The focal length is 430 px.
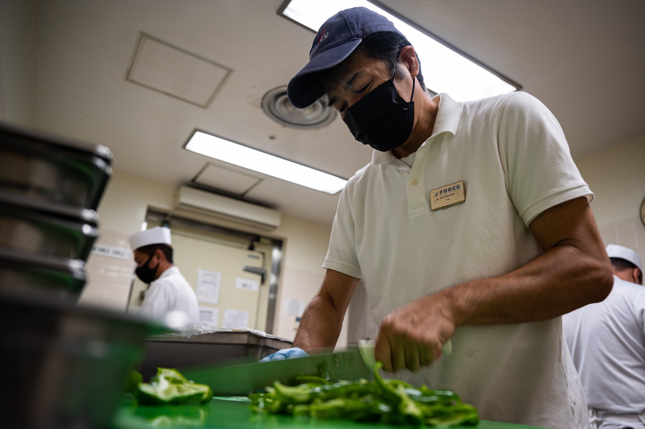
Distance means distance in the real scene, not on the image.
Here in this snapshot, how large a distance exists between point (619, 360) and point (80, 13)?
388cm

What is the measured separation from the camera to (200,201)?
15.6ft

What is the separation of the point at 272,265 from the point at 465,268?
4568 millimetres

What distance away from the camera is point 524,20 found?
2438 mm

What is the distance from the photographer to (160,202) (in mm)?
4805

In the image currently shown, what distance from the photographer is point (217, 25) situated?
2545mm

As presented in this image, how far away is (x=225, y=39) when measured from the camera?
2.65 m

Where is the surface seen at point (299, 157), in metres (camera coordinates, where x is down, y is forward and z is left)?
(-0.53, 4.06, 0.22)

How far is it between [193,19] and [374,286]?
6.52 feet

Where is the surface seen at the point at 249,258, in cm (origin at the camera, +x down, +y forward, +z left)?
(55, 541, 91)

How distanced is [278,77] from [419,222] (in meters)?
2.01

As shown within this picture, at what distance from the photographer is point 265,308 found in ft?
17.6

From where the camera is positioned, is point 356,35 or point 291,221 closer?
point 356,35

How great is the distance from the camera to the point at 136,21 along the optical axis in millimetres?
2551

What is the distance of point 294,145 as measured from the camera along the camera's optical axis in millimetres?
3838

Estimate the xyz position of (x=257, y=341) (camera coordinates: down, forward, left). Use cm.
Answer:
(49, 166, 25)

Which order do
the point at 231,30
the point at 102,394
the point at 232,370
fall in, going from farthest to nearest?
the point at 231,30
the point at 232,370
the point at 102,394

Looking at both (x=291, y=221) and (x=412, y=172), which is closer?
(x=412, y=172)

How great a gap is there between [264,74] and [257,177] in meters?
1.72

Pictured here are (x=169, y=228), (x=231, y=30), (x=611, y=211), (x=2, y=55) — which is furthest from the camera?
(x=169, y=228)

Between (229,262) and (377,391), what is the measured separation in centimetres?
474

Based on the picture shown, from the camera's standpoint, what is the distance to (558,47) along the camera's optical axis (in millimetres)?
2625

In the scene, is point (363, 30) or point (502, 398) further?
point (363, 30)
